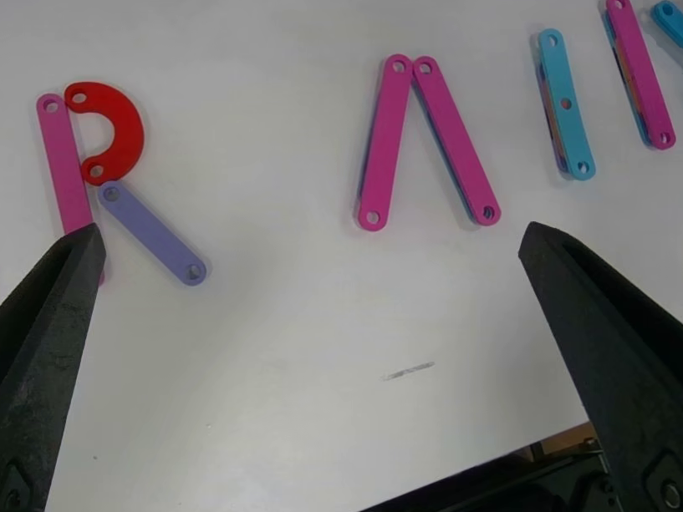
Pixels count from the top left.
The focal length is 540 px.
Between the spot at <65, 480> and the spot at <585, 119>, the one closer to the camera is the spot at <65, 480>.
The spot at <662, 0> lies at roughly 486 mm from the camera.
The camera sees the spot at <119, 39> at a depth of 352 mm.
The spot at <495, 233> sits 405 mm from the camera.
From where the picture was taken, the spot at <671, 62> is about 477 mm away.
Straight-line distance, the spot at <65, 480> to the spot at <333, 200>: 244 mm.
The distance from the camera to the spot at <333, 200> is 375 mm.
